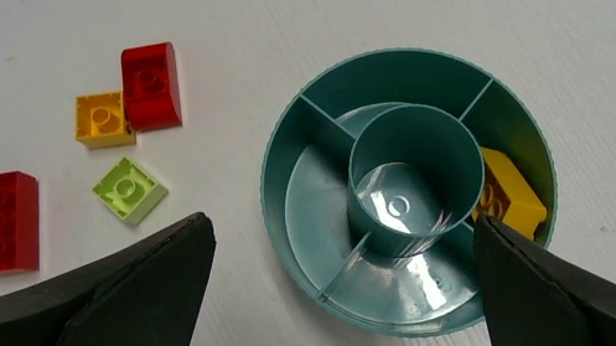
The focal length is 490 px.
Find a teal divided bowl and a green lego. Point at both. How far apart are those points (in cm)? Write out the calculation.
Teal divided bowl: at (372, 171), depth ≈ 30.8 cm
Green lego: at (128, 190), depth ≈ 31.9 cm
Offset across the image ≈ 16.1 cm
Depth offset = 31.9 - 30.8 = 1.1 cm
Distance = √(offset across the image² + depth offset²) = √(16.1² + 1.1²) = 16.1 cm
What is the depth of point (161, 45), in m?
0.34
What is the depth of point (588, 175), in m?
0.34
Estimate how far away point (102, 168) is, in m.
0.34
